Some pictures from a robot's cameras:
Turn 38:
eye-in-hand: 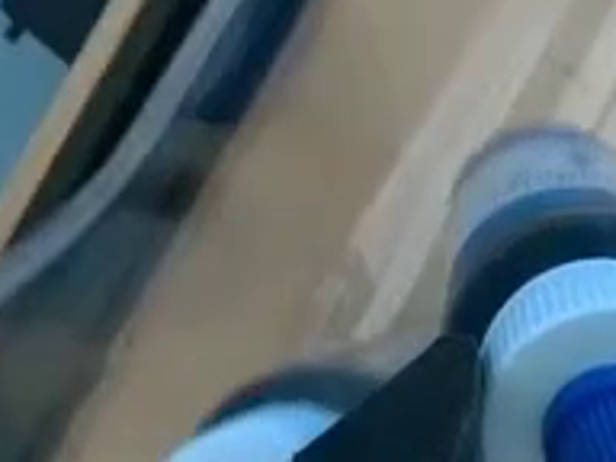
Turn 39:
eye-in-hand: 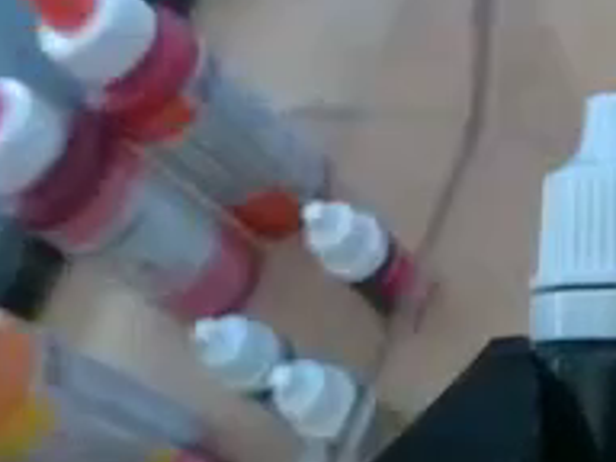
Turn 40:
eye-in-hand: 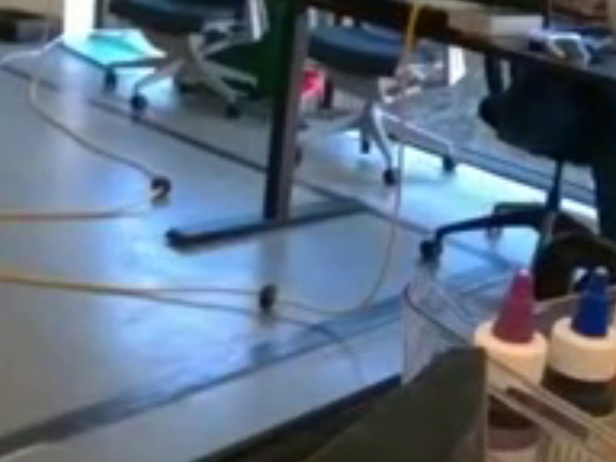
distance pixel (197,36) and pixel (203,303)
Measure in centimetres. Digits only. 175.3
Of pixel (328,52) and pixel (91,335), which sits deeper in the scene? pixel (328,52)
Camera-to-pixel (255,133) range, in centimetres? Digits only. 381.9
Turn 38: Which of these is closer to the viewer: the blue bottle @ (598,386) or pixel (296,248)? blue bottle @ (598,386)
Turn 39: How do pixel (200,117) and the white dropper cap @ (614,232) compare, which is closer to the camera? white dropper cap @ (614,232)
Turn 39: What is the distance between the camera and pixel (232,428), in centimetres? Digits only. 32.2
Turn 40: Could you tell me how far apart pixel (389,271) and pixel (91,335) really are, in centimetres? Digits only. 85.1
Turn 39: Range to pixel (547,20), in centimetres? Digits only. 32.7
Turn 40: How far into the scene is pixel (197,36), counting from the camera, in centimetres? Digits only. 401.4
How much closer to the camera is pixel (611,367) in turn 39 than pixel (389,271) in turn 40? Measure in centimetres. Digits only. 274.2
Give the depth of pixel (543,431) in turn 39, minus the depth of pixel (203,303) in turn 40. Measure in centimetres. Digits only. -243.2
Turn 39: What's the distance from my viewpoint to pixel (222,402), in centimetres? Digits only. 33.0
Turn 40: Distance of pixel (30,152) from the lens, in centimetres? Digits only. 345.1
